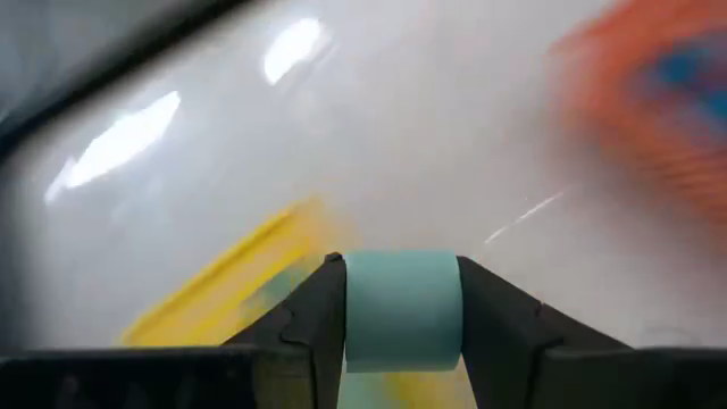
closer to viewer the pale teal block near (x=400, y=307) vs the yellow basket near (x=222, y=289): the pale teal block
